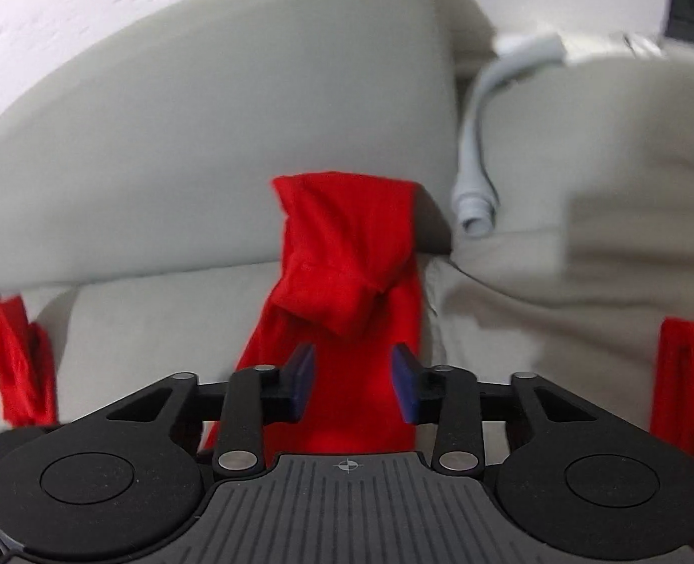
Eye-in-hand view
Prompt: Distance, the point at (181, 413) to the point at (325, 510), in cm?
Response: Approximately 4.2 centimetres

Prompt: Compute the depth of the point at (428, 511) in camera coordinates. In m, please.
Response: Approximately 0.046 metres

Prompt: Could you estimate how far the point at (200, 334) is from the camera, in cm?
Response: Approximately 31.0 centimetres

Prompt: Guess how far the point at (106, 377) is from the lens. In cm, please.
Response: Approximately 29.7 centimetres

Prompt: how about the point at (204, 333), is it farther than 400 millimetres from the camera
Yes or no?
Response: No

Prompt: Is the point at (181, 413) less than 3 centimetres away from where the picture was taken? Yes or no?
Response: No

